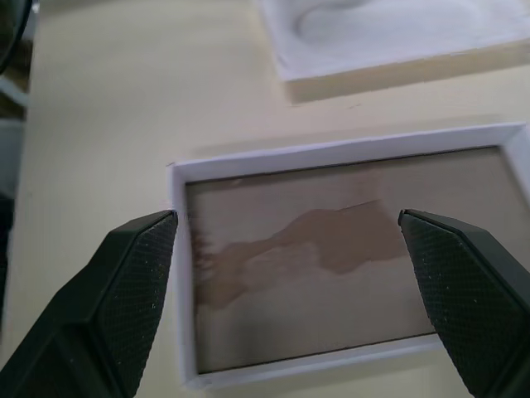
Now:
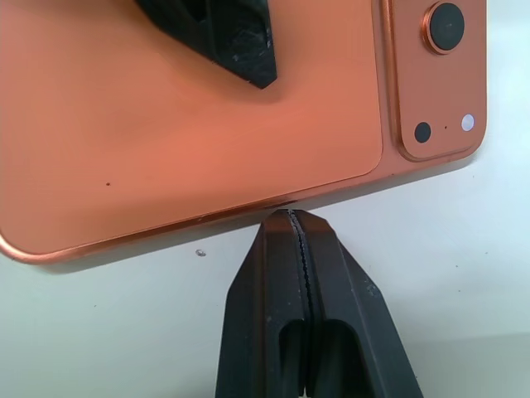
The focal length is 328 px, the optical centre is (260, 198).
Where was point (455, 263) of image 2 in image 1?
[406, 28]
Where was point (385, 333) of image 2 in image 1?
on the gripper
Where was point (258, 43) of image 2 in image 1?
out of view
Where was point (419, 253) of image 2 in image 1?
[384, 25]
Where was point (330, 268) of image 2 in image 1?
on the gripper
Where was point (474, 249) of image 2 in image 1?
[418, 23]
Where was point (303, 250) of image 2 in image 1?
on the gripper
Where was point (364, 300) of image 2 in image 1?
on the gripper
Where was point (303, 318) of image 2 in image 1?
on the gripper
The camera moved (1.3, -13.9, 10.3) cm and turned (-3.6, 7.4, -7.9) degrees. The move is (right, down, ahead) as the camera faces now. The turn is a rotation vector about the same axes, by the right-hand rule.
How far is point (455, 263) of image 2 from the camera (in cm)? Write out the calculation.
Same point in image 1: (406, 28)
Lens distortion: small
Without the rotation = (406, 28) rotated by (3.6, -7.4, 7.9) degrees = (384, 30)
Shift in y = 30 − 263 = -233 px
Pixels from centre = 30 − 198 = -168 px
Depth = (focal length × move down − pixels from centre × move ahead) ÷ shift = (328 × (-13.9) − (-168) × 10.3) ÷ (-233) = (-4559.2 − (-1730.4)) ÷ (-233) = -2828.8 ÷ (-233) = 12.1 cm
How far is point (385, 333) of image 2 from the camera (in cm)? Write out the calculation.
Same point in image 1: it moves with the camera, so can't triangulate
Depth ≈ 5.8 cm
